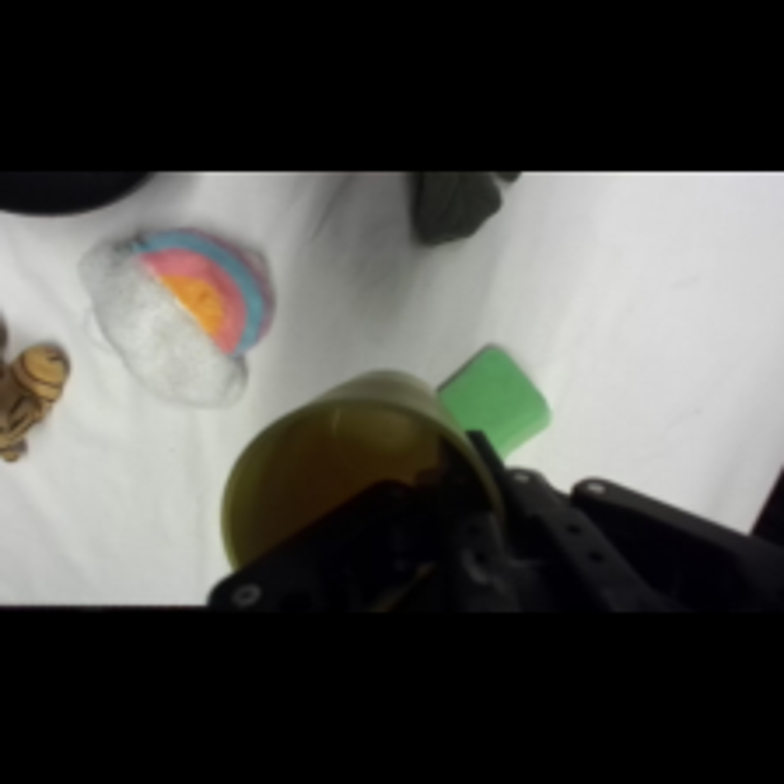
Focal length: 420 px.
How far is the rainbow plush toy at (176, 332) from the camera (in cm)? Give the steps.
Real size ≈ 11.0 cm
Opposite edges: (176, 229), (176, 400)
Size in pixels = 400 − 229 = 171 px
Depth = focal length × real size ÷ size in pixels = 420 × 11.0 ÷ 171 = 27.0 cm
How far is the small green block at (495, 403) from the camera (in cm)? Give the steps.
Real size ≈ 8.0 cm
Opposite edges: (465, 365), (524, 439)
Size in pixels = √((524 − 465)² + (439 − 365)²) = 95 px
Depth = focal length × real size ÷ size in pixels = 420 × 8.0 ÷ 95 = 35.4 cm
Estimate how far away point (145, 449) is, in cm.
35.1
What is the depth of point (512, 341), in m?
0.374
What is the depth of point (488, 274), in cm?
35.0
